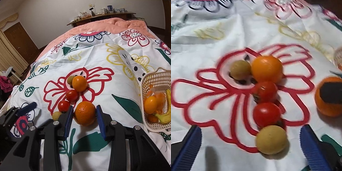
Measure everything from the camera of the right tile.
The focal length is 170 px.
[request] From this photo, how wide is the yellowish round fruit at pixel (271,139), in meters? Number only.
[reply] 0.029
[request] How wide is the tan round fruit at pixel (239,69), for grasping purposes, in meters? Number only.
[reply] 0.028
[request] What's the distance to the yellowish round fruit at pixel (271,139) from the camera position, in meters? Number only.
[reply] 0.134
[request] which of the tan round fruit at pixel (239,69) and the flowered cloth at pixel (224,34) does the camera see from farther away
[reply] flowered cloth
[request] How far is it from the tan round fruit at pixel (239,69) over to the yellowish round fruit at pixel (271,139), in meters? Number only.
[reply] 0.105
